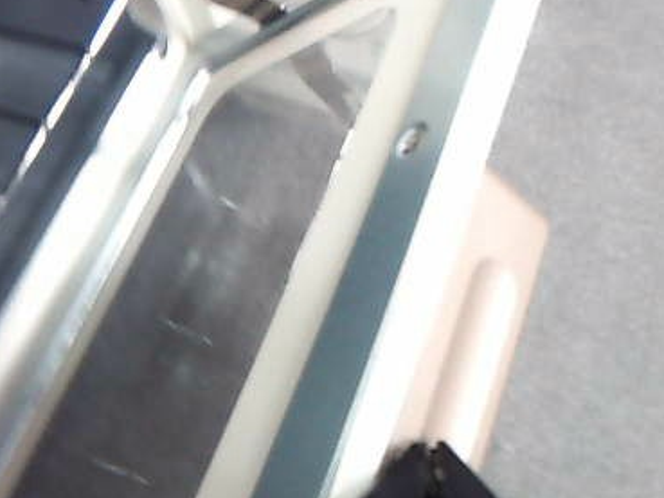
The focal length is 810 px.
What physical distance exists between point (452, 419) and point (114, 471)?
16.5 centimetres

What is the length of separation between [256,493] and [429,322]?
0.04m

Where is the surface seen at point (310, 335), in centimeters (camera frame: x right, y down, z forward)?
(-0.4, 1.4, 13.7)

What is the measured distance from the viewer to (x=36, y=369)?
232 mm

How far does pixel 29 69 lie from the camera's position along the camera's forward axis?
265mm

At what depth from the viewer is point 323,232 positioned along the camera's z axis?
0.498 ft

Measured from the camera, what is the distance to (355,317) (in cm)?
12.6

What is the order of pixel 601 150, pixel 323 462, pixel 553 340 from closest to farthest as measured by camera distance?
pixel 323 462, pixel 553 340, pixel 601 150

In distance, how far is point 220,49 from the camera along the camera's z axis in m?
0.27

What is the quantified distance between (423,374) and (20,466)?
14.3 cm

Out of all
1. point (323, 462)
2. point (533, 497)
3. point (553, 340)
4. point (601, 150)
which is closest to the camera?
point (323, 462)

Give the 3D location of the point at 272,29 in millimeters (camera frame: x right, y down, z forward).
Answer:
(-17, -64, 248)

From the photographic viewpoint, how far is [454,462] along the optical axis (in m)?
0.12

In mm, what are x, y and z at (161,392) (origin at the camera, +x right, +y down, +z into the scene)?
(-57, 48, 279)

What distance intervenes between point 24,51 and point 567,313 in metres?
0.19

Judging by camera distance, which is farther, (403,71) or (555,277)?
(555,277)

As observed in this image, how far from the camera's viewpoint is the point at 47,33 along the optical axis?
0.884 feet

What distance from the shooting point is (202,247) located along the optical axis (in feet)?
0.93

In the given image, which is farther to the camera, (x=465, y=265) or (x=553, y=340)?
(x=553, y=340)

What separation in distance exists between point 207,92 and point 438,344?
15.6cm

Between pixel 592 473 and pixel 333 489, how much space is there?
17.0 cm

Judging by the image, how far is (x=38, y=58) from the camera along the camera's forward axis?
0.872ft

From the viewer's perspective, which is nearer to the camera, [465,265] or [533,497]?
[465,265]
